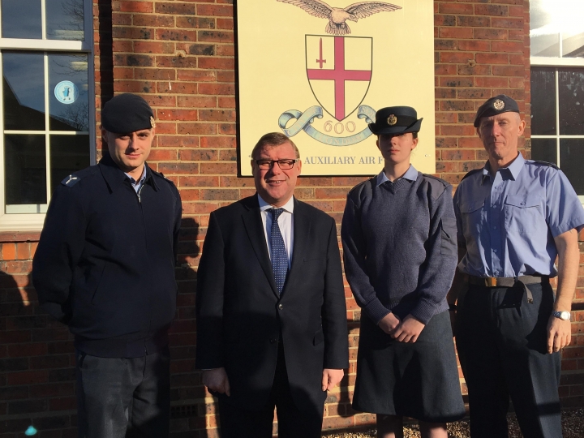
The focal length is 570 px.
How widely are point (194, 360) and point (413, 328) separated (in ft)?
6.06

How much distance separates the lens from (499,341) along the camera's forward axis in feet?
9.21

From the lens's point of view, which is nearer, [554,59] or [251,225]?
[251,225]

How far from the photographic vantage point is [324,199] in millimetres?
4046

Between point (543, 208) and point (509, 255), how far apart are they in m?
0.29

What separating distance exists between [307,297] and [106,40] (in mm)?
2464

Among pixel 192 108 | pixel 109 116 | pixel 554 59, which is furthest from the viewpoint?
pixel 554 59

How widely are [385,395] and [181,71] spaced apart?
8.11 ft

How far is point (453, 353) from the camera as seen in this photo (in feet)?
9.27

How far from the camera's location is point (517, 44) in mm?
4272

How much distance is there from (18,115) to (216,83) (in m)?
1.39

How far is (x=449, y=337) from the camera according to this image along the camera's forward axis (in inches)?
111

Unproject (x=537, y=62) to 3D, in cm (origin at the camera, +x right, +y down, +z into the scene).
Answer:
(199, -126, 455)

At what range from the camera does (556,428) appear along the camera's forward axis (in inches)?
108

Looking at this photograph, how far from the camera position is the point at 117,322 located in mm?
2466

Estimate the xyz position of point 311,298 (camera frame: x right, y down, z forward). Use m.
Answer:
(0.09, 0.37, 2.63)

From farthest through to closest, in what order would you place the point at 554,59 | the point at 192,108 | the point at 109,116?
the point at 554,59 > the point at 192,108 > the point at 109,116

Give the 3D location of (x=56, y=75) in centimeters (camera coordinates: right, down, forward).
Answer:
(-164, -100, 401)

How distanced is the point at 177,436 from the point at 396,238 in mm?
2255

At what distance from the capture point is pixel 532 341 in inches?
108

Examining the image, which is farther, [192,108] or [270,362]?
[192,108]

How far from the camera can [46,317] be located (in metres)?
3.78
